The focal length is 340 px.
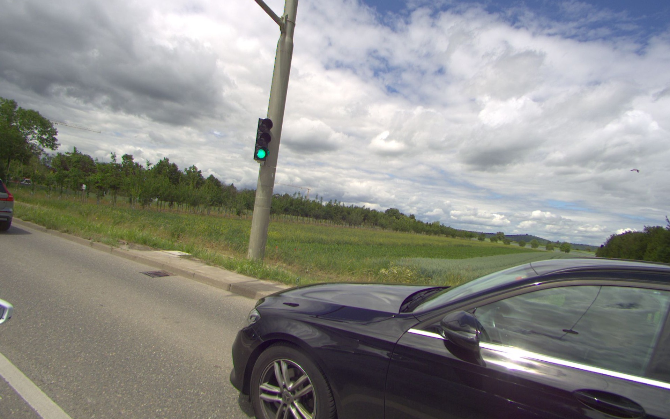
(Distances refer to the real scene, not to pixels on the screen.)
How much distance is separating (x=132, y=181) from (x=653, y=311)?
45166 mm

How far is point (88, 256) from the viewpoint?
748 cm

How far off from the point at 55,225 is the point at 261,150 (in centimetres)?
745

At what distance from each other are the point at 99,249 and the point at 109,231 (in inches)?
81.1

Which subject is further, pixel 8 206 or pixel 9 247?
pixel 8 206

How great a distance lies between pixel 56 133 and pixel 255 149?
63806 millimetres

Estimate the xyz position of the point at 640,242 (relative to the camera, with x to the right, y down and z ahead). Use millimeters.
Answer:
(30511, 2303, 34571)

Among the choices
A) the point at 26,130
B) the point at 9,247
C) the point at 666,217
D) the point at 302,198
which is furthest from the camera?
the point at 302,198

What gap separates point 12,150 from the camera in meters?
51.2

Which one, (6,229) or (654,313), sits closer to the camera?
(654,313)

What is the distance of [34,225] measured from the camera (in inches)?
420

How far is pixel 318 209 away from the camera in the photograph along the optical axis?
247ft

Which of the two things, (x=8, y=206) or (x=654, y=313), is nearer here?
(x=654, y=313)

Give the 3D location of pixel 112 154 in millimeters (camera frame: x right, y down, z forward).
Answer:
(-25966, -7193, 39861)

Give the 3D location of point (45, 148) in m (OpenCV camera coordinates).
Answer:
(-46.69, -10.84, 55.33)

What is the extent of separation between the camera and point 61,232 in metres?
9.56

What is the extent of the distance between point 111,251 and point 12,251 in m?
1.70

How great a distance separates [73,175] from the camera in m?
36.4

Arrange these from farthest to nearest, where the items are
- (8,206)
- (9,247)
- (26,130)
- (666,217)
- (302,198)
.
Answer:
(302,198)
(26,130)
(666,217)
(8,206)
(9,247)

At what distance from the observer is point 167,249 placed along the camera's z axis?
906 centimetres

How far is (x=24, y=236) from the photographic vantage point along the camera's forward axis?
29.9ft

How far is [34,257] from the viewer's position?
6.74m

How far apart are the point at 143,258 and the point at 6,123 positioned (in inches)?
2508
